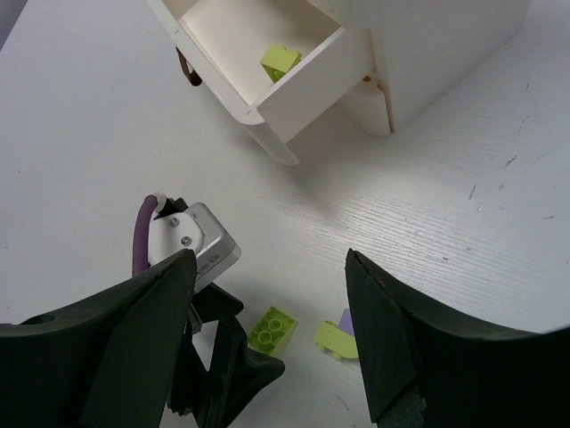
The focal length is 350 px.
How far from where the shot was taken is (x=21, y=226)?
21.35 inches

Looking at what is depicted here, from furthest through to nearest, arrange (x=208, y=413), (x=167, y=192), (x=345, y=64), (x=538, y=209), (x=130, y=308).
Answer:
(x=167, y=192) → (x=538, y=209) → (x=345, y=64) → (x=208, y=413) → (x=130, y=308)

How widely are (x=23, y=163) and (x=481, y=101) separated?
68.3cm

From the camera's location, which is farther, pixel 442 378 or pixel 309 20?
pixel 309 20

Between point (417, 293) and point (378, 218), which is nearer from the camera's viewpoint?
point (417, 293)

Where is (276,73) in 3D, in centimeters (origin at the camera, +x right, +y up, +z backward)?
(-0.8, 13.0, -30.9)

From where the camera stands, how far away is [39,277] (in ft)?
1.64

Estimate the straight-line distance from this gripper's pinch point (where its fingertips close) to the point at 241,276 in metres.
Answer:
0.25

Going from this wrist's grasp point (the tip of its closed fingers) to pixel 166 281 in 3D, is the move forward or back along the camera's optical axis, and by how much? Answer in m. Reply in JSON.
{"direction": "back", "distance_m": 0.036}

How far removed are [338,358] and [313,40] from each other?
11.89 inches

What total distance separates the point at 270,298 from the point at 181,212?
0.617ft

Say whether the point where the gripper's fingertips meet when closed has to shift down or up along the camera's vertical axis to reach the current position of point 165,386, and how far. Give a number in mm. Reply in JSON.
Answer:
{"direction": "down", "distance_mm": 39}

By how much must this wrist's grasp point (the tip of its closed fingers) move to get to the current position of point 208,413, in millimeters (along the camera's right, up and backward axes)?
(-45, -115, -85)

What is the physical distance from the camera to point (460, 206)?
32.7 cm

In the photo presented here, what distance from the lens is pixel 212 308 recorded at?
1.033 ft

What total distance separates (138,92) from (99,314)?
531 mm

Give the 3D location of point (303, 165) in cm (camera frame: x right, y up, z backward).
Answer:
(2.0, 6.1, -39.7)

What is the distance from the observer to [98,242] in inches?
18.72

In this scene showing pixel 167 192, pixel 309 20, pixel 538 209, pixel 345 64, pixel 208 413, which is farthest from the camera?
pixel 167 192

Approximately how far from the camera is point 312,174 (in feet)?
1.28

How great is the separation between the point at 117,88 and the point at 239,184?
29.7 cm

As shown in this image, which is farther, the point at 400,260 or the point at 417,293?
the point at 400,260

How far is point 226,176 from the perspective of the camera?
1.410 ft

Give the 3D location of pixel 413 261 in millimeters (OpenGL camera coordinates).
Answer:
(121, -40, -329)

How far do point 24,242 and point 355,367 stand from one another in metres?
0.52

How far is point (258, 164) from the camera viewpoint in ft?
1.37

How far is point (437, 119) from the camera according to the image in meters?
0.36
